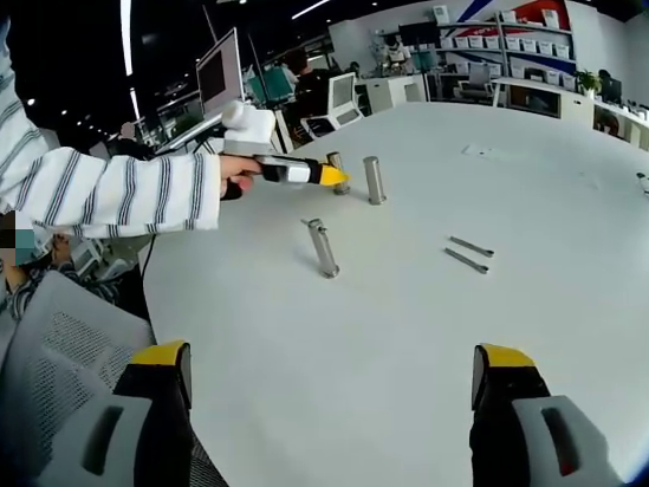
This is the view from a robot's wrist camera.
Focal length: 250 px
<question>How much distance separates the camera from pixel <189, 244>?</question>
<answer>approx. 16 inches</answer>
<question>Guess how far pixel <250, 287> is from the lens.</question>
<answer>approx. 11 inches</answer>
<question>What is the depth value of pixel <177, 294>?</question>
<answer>approx. 11 inches</answer>
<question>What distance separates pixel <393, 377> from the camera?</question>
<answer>approx. 6 inches</answer>
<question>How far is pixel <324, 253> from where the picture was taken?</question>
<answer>approx. 9 inches</answer>
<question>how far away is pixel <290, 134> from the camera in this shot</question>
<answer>approx. 88 inches</answer>
